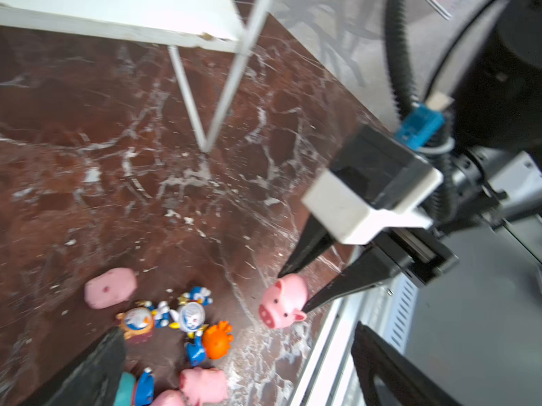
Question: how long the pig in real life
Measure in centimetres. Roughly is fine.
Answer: 4 cm

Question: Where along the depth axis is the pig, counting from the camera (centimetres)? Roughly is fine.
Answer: 17 cm

